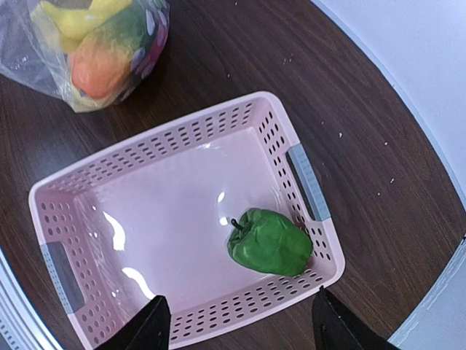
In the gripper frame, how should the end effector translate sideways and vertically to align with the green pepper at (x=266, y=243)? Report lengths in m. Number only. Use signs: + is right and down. (0.027, 0.069)
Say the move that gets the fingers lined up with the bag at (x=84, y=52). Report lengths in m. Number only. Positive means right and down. (-0.142, -0.117)
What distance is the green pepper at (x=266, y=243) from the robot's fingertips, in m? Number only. 0.145
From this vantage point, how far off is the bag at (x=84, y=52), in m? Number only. 0.180
